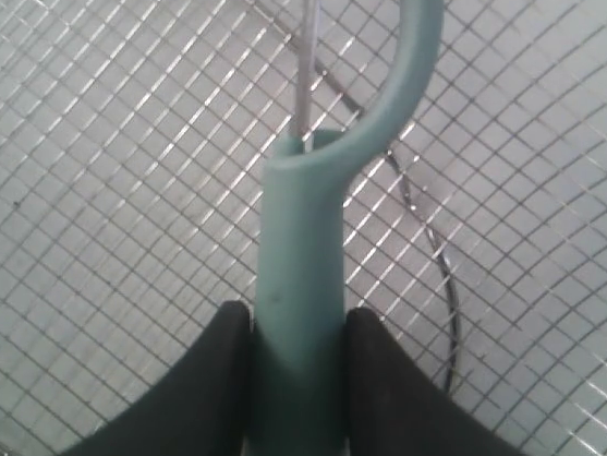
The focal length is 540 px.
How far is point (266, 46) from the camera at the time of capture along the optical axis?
267mm

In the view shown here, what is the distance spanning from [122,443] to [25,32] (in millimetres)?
251

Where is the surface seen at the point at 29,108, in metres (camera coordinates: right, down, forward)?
(-0.131, -0.057, 0.256)

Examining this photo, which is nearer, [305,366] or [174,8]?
[305,366]

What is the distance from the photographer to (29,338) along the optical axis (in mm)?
267

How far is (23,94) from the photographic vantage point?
10.08 inches

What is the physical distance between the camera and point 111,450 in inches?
2.76

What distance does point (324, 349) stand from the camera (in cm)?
10.5

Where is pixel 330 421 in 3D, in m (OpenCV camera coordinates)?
(0.005, 0.037, 0.105)

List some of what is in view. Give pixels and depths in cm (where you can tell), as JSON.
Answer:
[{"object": "peeler", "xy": [300, 240], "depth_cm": 10.5}, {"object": "mesh", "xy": [93, 163]}]

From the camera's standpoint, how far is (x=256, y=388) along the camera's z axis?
108 mm

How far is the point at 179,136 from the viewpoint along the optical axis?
26.0 centimetres

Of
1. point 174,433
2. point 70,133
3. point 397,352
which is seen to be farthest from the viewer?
point 70,133

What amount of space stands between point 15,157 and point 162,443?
23.3cm

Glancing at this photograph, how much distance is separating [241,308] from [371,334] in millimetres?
29

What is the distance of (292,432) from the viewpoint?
103 millimetres

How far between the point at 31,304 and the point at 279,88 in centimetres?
16.1

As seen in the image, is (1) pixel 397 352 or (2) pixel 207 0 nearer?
(1) pixel 397 352
